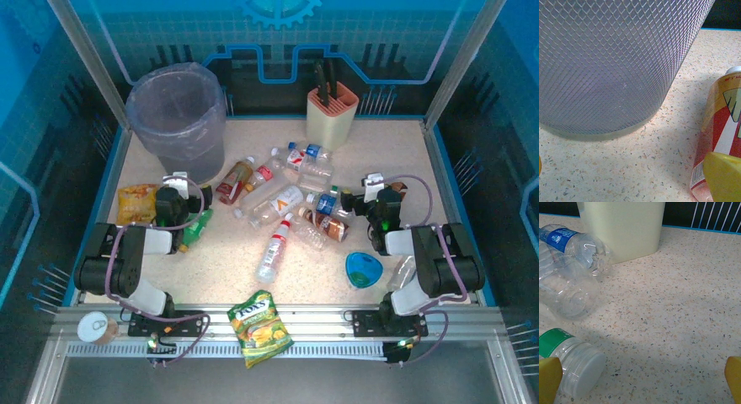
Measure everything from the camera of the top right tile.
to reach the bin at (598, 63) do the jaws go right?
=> No.
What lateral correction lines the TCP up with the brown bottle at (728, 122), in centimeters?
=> 9.4 centimeters to the right.
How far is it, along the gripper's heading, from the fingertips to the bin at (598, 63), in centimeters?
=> About 3.2 centimeters.
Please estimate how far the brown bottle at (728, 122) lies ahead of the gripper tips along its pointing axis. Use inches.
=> About 2.1 inches.
